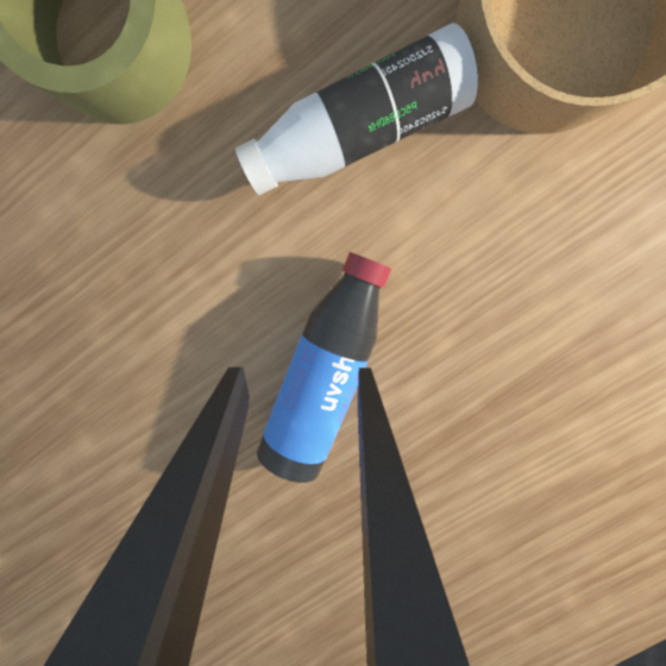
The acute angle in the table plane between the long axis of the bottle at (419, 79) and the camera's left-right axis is 24°.
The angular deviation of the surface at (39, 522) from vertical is 90°.
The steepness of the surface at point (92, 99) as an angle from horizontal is 90°.
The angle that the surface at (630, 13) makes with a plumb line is 90°.
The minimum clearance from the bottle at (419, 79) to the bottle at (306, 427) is 5.0 cm.
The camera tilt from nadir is 10°.
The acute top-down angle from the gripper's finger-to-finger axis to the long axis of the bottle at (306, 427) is 68°.
